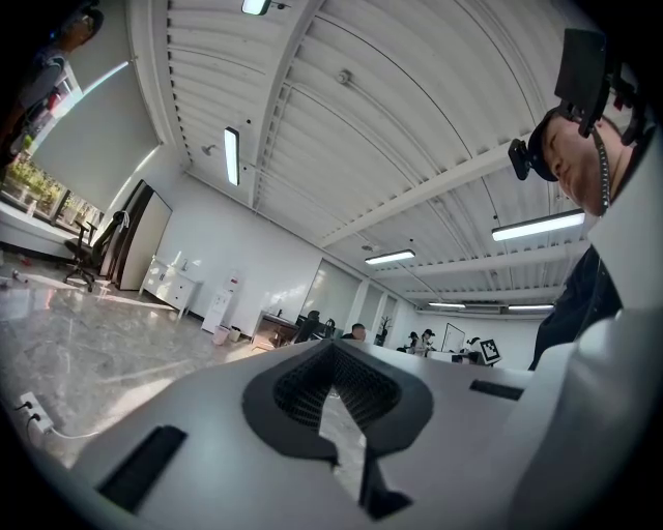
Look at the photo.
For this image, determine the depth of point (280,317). Around 355.5 cm
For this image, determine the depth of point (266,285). Around 352.7 cm
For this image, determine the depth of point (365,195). Around 221.4 cm
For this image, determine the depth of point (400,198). Around 192.0 cm
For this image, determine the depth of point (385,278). Around 500.1 cm
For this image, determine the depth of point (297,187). Around 256.5 cm
